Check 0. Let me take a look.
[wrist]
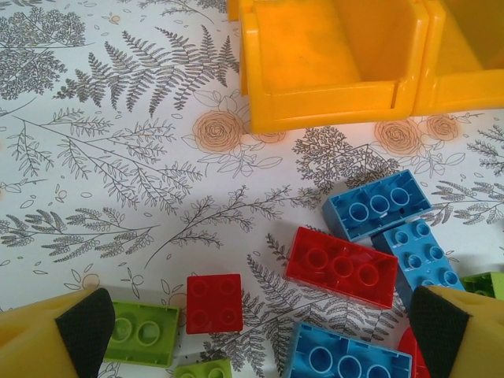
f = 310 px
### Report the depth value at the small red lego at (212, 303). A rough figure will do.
17 cm.

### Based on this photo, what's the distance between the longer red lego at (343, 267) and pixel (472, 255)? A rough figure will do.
10 cm.

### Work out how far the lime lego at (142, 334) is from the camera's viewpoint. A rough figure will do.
18 cm.

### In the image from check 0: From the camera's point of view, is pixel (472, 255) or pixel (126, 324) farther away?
Pixel (472, 255).

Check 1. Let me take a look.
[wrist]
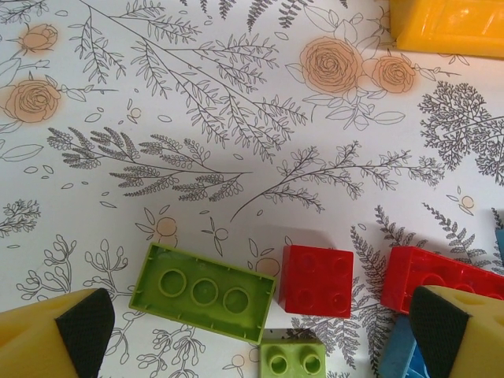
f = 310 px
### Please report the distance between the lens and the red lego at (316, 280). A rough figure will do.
14 cm.

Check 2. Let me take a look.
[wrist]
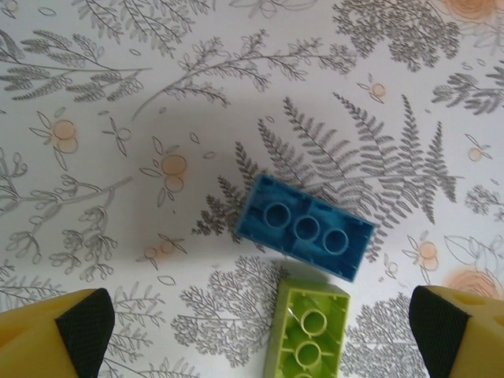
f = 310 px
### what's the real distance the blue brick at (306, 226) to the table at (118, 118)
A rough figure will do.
11 cm.

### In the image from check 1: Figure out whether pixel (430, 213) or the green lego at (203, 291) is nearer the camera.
The green lego at (203, 291).

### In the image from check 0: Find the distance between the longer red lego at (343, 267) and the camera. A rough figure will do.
19 cm.

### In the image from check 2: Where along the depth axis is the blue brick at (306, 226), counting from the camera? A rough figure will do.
15 cm.

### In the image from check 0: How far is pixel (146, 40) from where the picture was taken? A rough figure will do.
28 cm.

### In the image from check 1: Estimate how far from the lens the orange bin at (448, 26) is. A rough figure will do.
17 cm.

